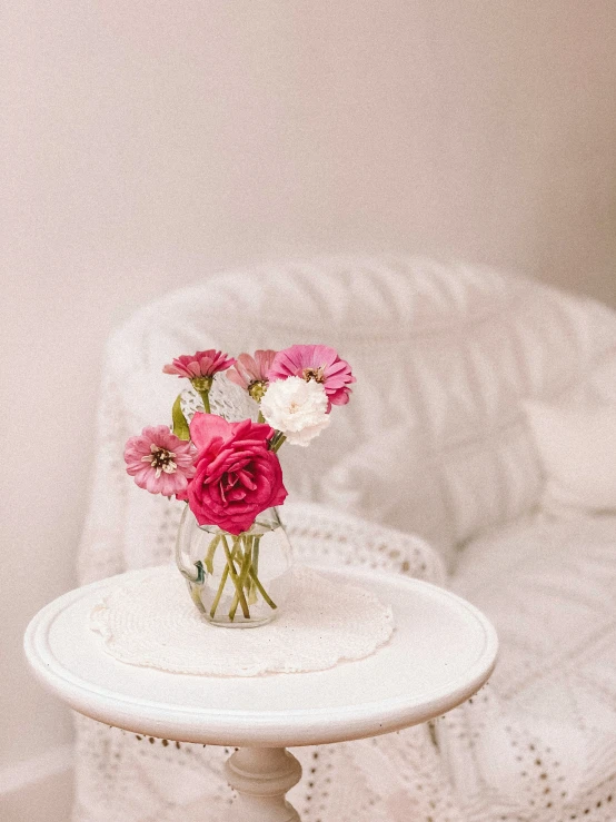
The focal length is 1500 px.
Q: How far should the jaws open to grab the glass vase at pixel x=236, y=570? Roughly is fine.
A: 10 cm
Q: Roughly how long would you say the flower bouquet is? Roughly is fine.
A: 23 cm
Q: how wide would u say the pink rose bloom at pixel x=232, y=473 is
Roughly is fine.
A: 9 cm
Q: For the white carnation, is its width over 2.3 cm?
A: Yes
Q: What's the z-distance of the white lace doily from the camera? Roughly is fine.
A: 124 cm
